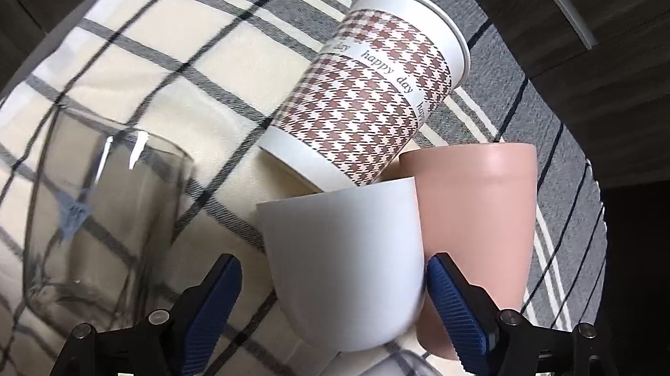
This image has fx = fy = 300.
Operator: If someone said the houndstooth paper cup near (371, 100) is to the right of the pink cup near (477, 234) in this photo, would they be wrong?
Options: yes | no
Robot: yes
Operator: In this photo, which way should my eyes move to go from the pink cup near (477, 234) to the houndstooth paper cup near (371, 100), right or left?
Options: right | left
Robot: left
